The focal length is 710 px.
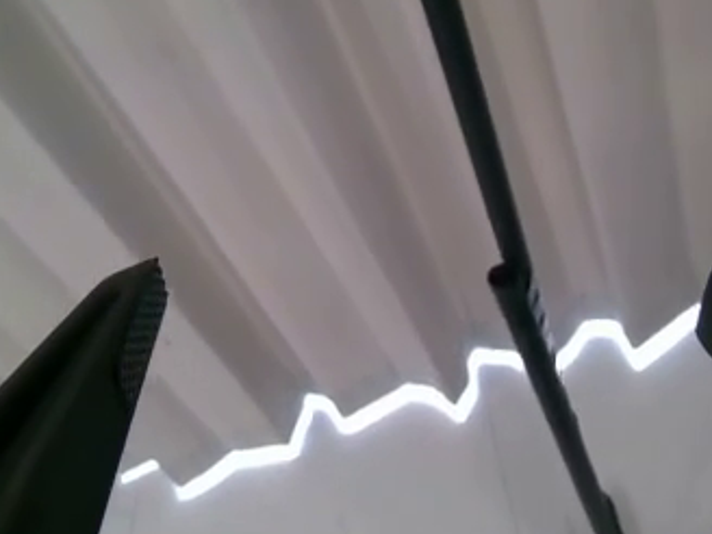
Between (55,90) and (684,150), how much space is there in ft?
3.00

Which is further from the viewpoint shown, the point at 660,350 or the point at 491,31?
the point at 660,350

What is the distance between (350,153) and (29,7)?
1.502ft

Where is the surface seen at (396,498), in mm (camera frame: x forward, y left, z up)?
(1227, -70, -410)

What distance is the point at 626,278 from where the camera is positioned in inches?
49.15

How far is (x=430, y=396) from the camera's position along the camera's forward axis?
1.35 m

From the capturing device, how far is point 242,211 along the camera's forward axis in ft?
3.74

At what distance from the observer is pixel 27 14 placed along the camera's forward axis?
0.91 meters

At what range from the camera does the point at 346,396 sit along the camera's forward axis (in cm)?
141.5

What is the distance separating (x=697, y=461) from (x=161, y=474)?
40.04 inches

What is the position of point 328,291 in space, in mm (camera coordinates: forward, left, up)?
(1278, 49, -48)

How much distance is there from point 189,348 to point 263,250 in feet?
0.80

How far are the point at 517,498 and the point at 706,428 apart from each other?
324mm

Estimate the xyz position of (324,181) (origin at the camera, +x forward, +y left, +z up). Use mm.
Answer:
(1095, 49, 128)

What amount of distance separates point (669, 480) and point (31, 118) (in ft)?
3.54

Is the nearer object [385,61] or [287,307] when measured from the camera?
[385,61]

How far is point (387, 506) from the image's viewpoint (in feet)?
4.00

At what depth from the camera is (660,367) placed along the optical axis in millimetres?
1209

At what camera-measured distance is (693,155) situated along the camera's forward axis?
1.09 metres

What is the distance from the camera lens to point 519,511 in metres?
1.13

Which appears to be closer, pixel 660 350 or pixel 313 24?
pixel 313 24
